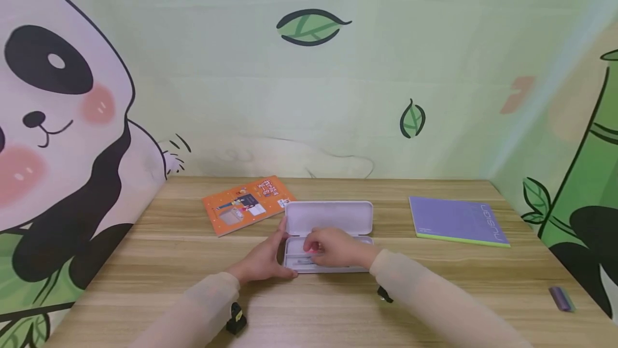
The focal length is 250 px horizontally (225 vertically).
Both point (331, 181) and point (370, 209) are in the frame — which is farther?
point (331, 181)

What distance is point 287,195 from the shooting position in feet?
2.313

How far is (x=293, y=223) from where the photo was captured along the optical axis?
59.2cm

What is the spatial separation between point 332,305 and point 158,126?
0.635 meters

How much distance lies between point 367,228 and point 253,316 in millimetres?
309

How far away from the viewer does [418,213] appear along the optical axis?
2.189ft

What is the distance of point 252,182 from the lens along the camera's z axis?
0.760 metres

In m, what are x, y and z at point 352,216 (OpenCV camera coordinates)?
(0.091, 0.110, 0.586)

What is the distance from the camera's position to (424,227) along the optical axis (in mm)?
628

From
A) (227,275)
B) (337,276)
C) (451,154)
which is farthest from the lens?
(451,154)

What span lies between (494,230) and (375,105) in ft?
1.491

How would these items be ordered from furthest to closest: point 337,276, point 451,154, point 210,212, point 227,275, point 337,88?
point 451,154, point 210,212, point 337,88, point 337,276, point 227,275

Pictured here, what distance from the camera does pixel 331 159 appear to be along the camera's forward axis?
2.442 feet

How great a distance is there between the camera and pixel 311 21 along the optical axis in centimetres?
47.0

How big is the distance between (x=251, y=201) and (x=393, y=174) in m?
0.441

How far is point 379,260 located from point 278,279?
0.716 feet

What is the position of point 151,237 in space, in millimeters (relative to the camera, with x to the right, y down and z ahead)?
(-387, 169, 600)

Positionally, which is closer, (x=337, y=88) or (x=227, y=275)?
(x=227, y=275)

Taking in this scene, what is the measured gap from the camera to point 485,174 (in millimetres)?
777

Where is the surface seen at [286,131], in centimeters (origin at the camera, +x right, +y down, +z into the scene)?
(-7.1, -12.6, 66.3)

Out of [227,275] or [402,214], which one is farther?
[402,214]

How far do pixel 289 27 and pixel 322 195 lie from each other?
46.5 cm

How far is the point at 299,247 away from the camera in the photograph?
0.573 m
